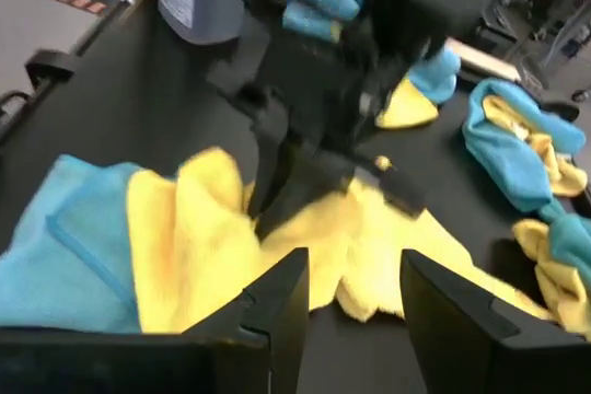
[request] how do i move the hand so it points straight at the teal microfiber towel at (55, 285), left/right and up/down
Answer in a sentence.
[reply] You point straight at the teal microfiber towel at (55, 285) after moving 19cm to the left and 8cm down.
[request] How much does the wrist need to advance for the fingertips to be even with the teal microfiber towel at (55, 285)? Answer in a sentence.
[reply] Measured along the approach axis, the fingertips are short of the teal microfiber towel at (55, 285) by 10cm.
